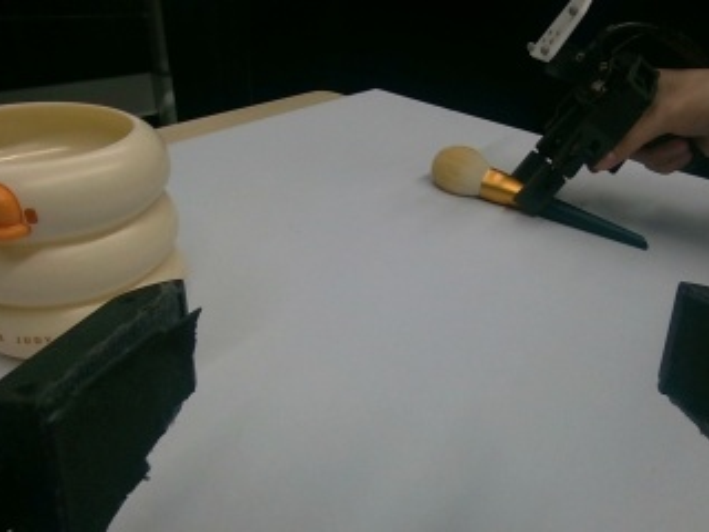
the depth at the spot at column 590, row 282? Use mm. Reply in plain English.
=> 333 mm from the camera.
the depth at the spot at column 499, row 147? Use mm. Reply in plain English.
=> 542 mm from the camera.
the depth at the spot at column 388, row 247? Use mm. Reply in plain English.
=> 352 mm from the camera.
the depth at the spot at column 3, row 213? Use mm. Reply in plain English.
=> 186 mm from the camera.
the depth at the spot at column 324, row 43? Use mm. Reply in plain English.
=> 1472 mm from the camera.
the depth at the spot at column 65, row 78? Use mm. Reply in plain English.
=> 1645 mm from the camera.
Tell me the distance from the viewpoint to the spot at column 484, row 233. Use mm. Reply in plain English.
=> Somewhere near 379 mm.
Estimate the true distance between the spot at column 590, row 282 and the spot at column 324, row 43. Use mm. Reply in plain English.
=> Close to 1357 mm.
